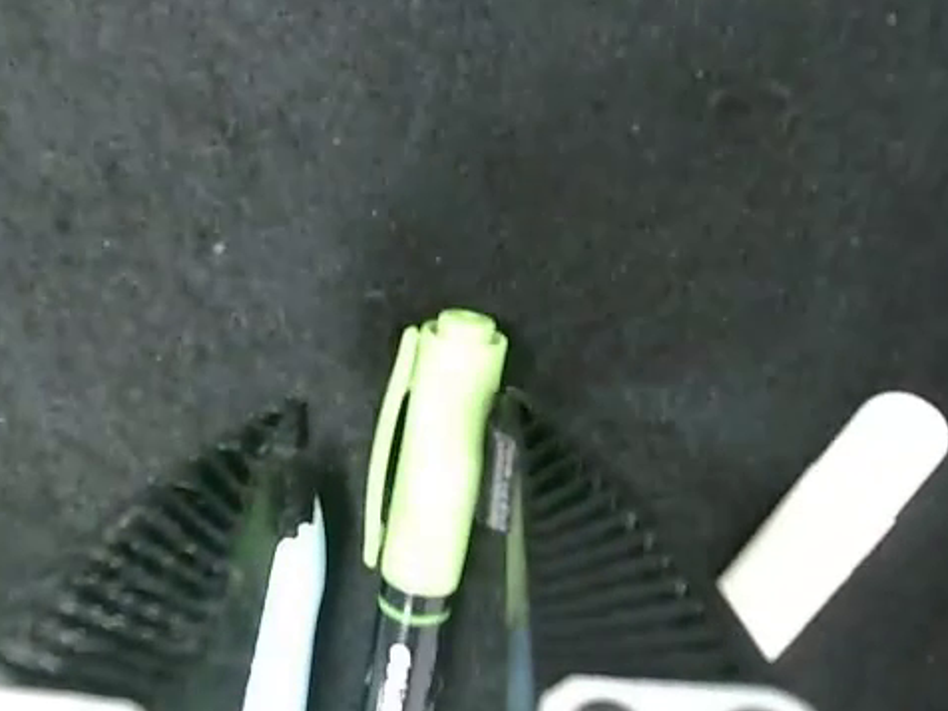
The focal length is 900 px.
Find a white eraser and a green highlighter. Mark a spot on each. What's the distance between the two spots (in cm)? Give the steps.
White eraser: at (837, 522), depth: about 13.0 cm
Green highlighter: at (437, 453), depth: about 12.6 cm
Offset in the image plane: about 5.9 cm
Depth offset = 13.0 - 12.6 = 0.4 cm
Straight-line distance = sqrt(offset in the image plane^2 + depth offset^2) = sqrt(5.9^2 + 0.4^2) = 5.9 cm
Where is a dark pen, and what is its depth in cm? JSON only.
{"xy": [393, 692], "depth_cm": 13.2}
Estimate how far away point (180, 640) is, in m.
0.090
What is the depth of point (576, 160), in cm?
12.1
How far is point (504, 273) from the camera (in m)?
0.127
